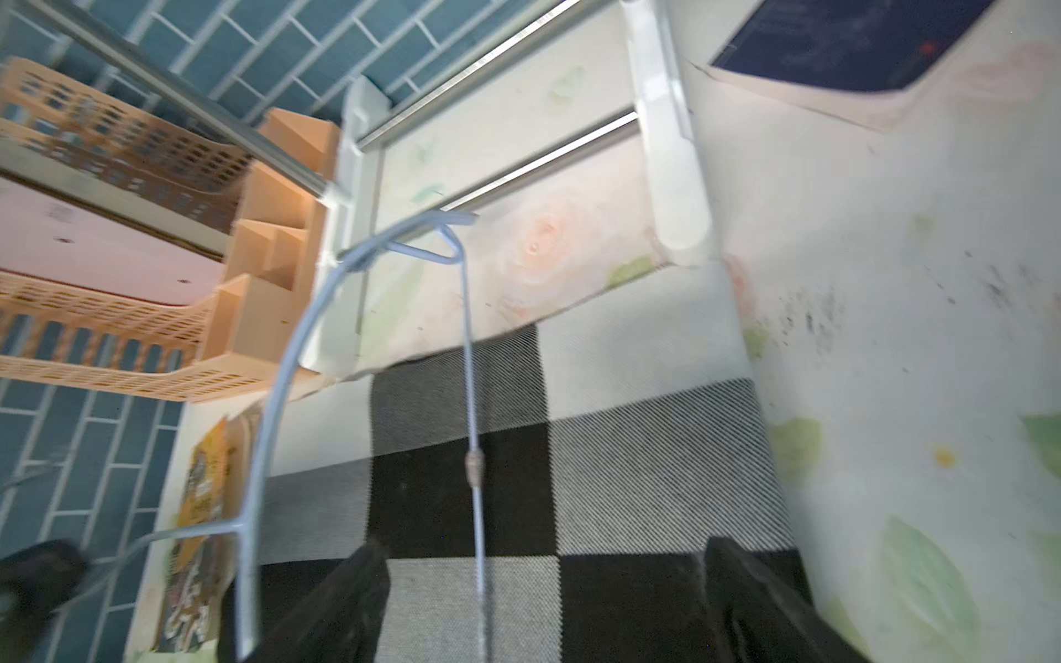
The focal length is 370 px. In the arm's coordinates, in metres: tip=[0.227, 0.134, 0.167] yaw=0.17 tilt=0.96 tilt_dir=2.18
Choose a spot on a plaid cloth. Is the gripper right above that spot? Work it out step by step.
Plaid cloth: at (628, 450)
Spot straight below the gripper: (665, 528)
Gap right in the picture ~ -0.018 m
Gap up in the picture ~ 0.040 m
Picture right, in the arm's axes = (cos(yaw), sin(yaw)) = (cos(0.17), sin(0.17)) = (0.986, 0.169)
Picture up, in the arm's axes = (-sin(yaw), cos(yaw)) = (-0.169, 0.986)
Move = gap right * picture right + gap up * picture up = -0.018 * (0.986, 0.169) + 0.040 * (-0.169, 0.986) = (-0.025, 0.036) m
New position = tip + move = (0.227, 0.134) + (-0.025, 0.036) = (0.202, 0.170) m
Length of the move = sqrt((-0.025)**2 + 0.036**2) = 0.044 m
Lined up (within 0.02 m)? 0.044 >= 0.02, so no
